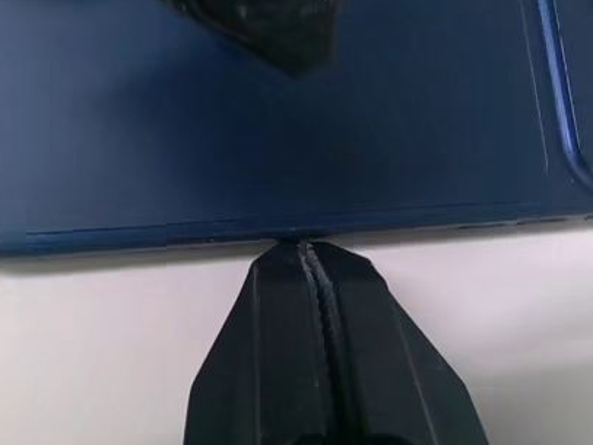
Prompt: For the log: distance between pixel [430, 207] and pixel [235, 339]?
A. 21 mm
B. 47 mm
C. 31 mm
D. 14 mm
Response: B

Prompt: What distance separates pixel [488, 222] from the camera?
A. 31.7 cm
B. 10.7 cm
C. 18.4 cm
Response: B

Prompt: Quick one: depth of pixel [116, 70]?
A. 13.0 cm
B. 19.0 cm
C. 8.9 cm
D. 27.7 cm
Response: C

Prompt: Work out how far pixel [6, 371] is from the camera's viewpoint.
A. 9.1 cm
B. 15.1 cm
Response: A

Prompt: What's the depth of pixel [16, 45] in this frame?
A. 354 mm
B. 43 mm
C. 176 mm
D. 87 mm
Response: D

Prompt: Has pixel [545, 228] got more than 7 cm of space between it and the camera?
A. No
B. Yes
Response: B

